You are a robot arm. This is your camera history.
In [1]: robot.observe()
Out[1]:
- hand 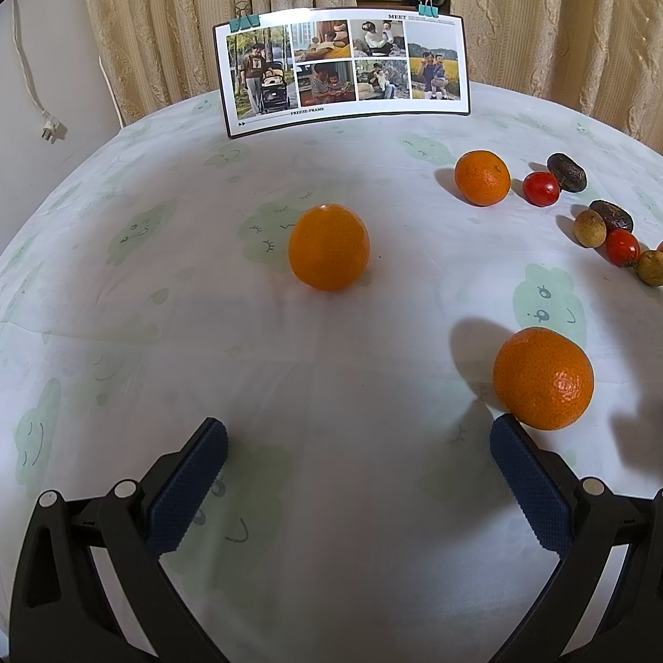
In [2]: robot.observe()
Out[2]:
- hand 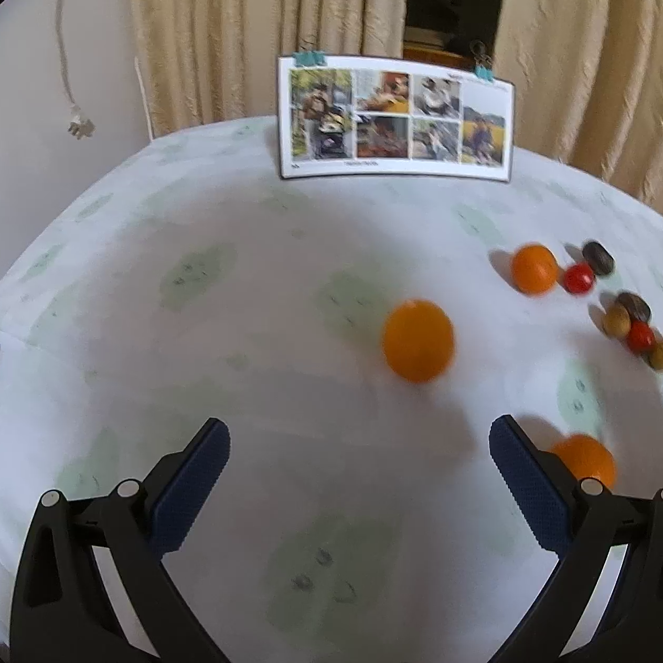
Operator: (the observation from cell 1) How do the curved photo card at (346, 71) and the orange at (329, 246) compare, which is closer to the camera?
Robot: orange
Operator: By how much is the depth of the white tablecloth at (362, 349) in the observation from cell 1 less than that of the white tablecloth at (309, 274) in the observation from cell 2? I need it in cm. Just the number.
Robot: 8.4
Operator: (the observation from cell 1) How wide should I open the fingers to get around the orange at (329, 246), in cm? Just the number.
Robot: 3.6
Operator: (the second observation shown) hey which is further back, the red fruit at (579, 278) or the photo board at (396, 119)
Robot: photo board
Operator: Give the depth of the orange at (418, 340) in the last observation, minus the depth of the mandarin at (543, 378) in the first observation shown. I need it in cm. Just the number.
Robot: 6.0
